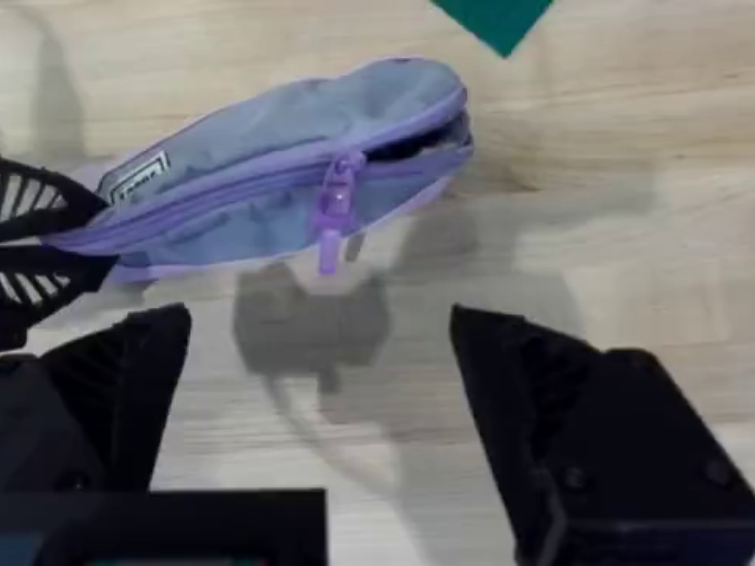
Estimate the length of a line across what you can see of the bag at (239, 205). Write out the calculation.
True size ≈ 16.6 cm
Opposite edges: (117, 254), (466, 115)
Apparent size = √((466 − 117)² + (254 − 115)²) = 376 px
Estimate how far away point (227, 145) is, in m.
0.252
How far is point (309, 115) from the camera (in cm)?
24.7
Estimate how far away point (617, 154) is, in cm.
31.5
